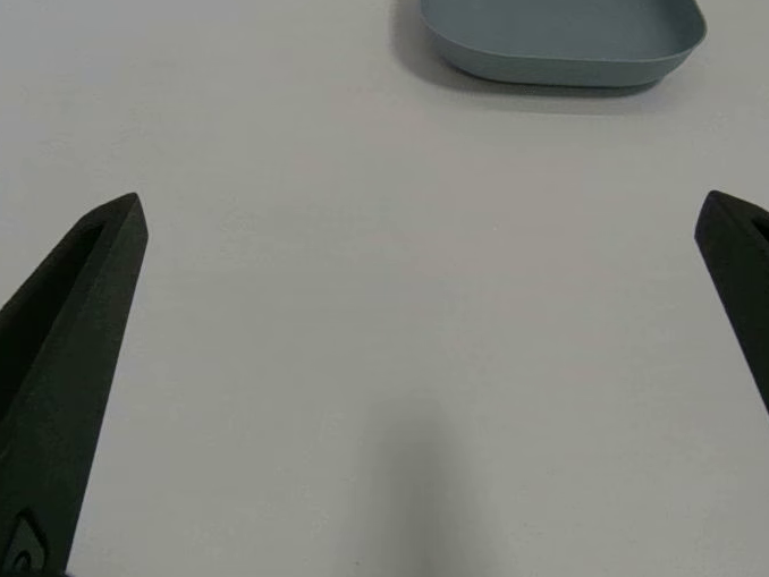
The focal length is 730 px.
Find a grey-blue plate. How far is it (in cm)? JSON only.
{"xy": [554, 10], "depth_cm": 38.7}
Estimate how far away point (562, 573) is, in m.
0.18
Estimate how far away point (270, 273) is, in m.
0.25
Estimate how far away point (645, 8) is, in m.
0.39
